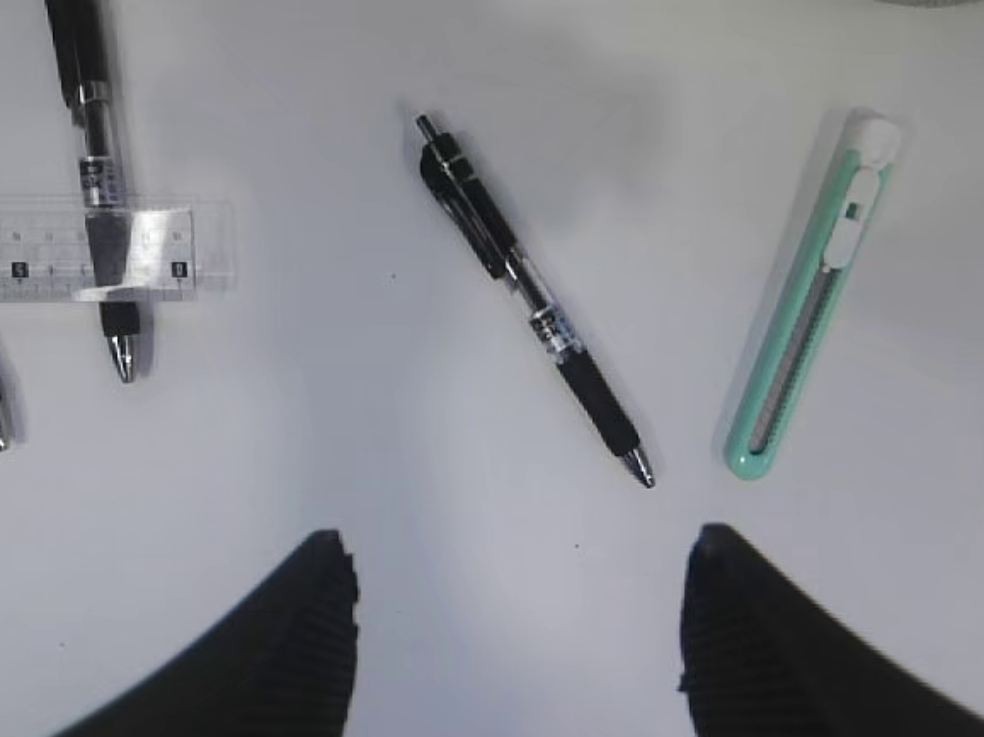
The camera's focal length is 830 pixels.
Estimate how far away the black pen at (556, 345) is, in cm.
28.0
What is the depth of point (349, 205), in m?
0.282
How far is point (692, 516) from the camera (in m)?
0.300
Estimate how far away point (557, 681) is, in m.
0.305
